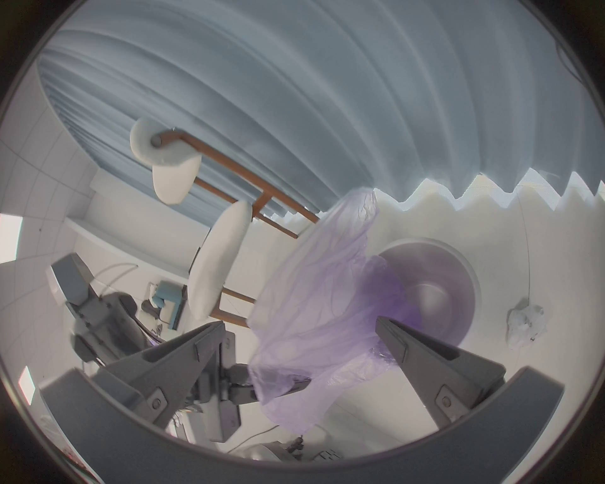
Depth-wise, of the surface at (289, 153) and the surface at (170, 135), the nearer is the surface at (170, 135).
The surface at (212, 134) lies at roughly 515 mm from the camera.
The distance between the lens and the surface at (390, 169) is 438 mm.
Checking the surface at (181, 321) against the surface at (445, 189), the farther from the camera turns out to be the surface at (181, 321).
The surface at (289, 153) lies at a distance from the surface at (170, 135) of about 404 mm.
From the viewpoint of this photo, the surface at (244, 311) is 1010 mm away.
